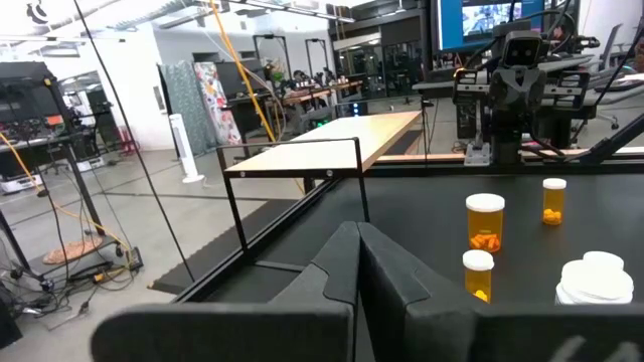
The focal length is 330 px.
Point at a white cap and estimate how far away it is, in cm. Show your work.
Pixel: (481, 202)
Opposite edges: (466, 202), (504, 202)
Size in pixels = 504 - 466 = 38 px
Real size: about 4.6 cm
Depth = focal length * real size / size in pixels = 330 * 4.6 / 38 = 39.9 cm
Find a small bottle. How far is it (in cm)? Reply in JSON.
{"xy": [477, 257], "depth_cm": 31.5}
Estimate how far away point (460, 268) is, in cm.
40.4
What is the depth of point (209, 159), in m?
5.151
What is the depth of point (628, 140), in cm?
59.1
